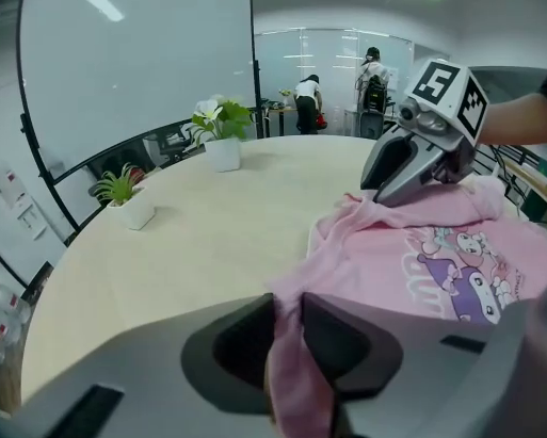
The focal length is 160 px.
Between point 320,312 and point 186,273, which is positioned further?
point 186,273

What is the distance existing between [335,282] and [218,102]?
0.357 meters

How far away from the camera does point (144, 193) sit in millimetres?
215

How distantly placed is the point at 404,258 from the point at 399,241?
1.9 centimetres

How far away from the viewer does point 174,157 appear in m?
1.070

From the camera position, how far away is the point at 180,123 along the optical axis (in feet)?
2.276

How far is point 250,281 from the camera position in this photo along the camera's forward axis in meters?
0.137

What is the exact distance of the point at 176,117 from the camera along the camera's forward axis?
669 mm

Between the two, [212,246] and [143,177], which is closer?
[212,246]

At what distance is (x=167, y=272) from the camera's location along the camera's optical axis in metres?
0.151

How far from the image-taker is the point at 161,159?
2305mm

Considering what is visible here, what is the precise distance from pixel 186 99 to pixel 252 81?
0.467 m

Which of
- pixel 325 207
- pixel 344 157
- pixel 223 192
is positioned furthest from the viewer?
pixel 344 157

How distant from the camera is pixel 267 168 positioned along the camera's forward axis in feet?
1.084

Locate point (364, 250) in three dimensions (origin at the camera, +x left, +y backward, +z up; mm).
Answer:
(-80, -129, -29)

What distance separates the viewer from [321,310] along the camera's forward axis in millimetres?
81

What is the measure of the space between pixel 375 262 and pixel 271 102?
108.64 inches

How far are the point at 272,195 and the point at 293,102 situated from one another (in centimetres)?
323.7

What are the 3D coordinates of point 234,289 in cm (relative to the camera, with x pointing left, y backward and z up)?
(3.5, -13.3, -6.1)

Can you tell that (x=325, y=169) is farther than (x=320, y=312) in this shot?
Yes

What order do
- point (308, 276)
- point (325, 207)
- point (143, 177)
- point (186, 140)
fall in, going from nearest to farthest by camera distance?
1. point (308, 276)
2. point (325, 207)
3. point (143, 177)
4. point (186, 140)

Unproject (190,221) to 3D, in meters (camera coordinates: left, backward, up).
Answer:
(0.117, -0.214, -0.003)

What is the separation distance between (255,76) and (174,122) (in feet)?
2.006
